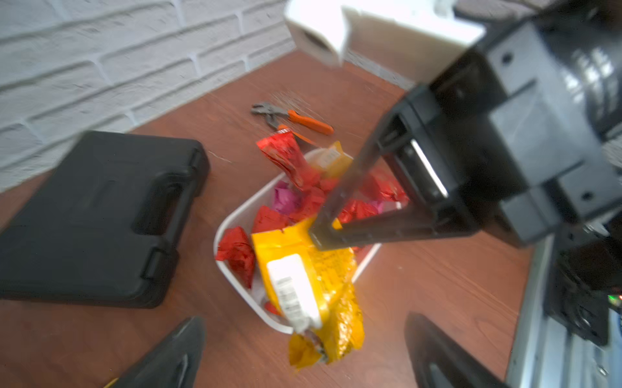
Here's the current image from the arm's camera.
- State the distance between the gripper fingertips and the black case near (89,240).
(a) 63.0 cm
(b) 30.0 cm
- (b) 30.0 cm
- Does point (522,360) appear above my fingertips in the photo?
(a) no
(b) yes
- (a) no
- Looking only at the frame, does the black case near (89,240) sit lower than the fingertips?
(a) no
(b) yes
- (a) no
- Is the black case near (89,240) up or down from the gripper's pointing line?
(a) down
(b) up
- (a) down
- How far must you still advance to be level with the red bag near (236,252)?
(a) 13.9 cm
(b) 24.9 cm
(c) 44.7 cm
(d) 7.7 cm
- (a) 13.9 cm
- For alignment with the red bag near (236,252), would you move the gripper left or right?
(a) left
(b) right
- (a) left
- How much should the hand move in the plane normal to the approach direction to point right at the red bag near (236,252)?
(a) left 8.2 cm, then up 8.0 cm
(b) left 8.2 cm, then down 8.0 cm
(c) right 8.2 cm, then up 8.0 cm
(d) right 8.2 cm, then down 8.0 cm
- (b) left 8.2 cm, then down 8.0 cm
